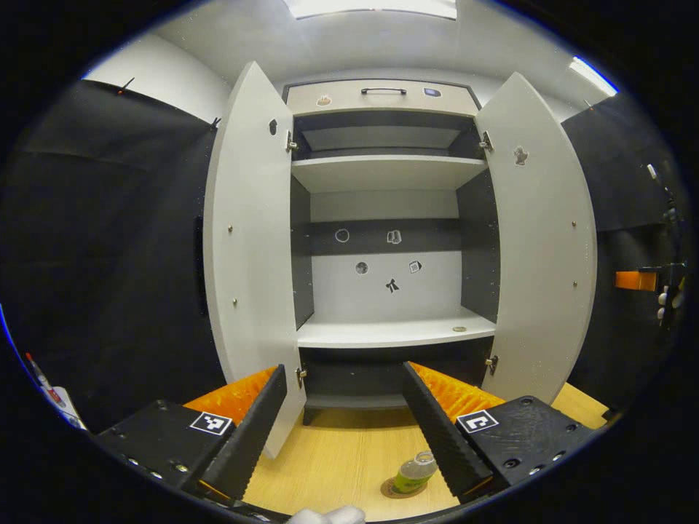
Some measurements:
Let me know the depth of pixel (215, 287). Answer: The distance from the camera to pixel (215, 287) is 0.211 meters.
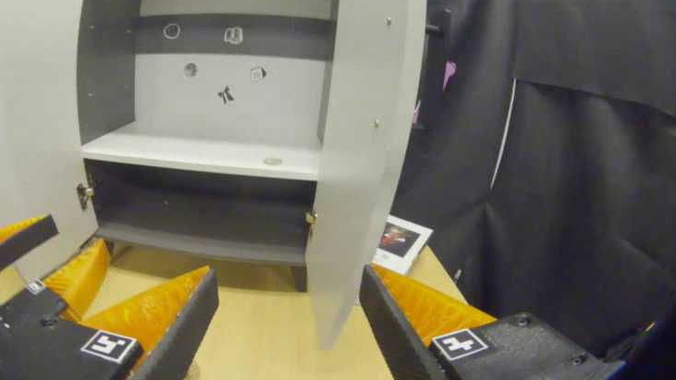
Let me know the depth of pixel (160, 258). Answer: The distance from the camera to pixel (160, 258) is 0.275 meters.
